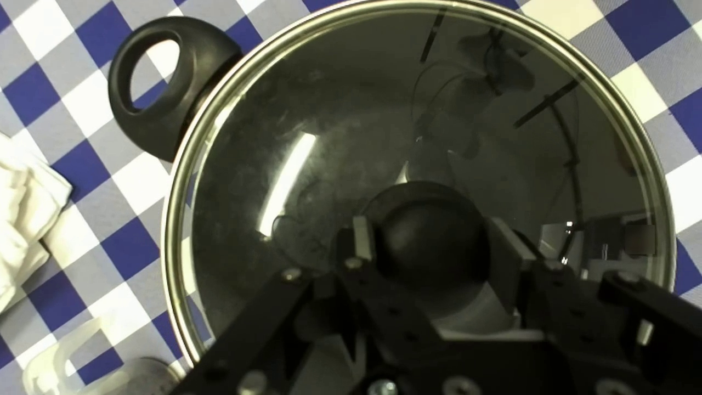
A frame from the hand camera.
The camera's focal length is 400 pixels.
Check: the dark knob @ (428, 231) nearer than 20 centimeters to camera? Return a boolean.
true
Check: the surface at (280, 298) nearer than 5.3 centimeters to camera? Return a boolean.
false
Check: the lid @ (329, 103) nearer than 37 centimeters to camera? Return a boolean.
true
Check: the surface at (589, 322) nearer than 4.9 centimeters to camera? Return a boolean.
false
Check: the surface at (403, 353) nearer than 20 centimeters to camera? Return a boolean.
true
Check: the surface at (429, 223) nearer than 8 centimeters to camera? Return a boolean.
false
